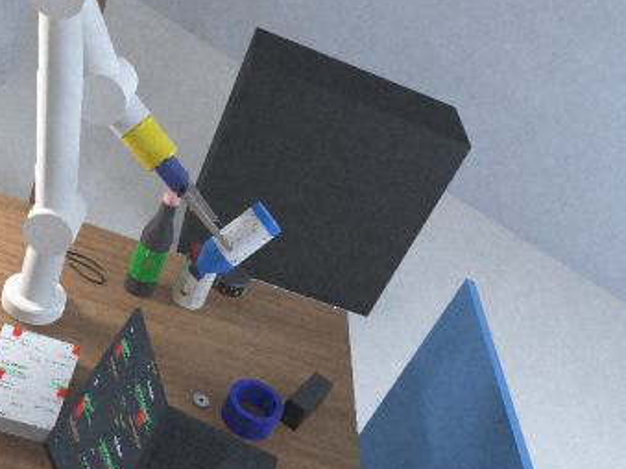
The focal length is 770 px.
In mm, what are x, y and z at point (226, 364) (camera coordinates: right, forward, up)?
(-165, 1440, -246)

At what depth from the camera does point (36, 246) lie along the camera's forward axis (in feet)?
4.038

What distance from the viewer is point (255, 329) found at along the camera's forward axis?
1562 mm

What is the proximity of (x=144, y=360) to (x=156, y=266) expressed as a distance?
291mm

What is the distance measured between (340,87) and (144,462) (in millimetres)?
1937

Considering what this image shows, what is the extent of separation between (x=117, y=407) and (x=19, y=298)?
1.084ft

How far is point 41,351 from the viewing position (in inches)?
48.39

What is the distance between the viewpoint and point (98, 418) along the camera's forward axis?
104.7 cm

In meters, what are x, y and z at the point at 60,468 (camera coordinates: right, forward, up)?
(-0.321, 0.944, -0.296)

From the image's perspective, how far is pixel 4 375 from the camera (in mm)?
1158

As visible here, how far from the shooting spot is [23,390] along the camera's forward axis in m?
1.150

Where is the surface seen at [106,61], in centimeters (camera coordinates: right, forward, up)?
(-30.5, 113.4, 25.2)

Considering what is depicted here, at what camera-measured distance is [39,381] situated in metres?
1.178

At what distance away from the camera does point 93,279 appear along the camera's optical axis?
1467 mm

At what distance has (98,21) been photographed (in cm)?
109.6
